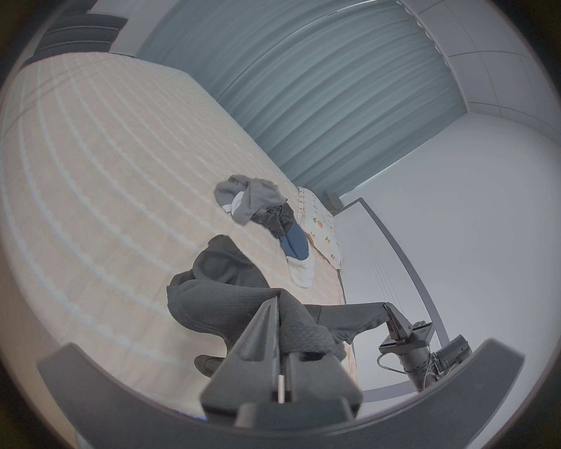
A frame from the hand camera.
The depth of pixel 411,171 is 110 cm.
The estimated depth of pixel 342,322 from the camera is 21 cm.
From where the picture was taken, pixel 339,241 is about 116 cm away.
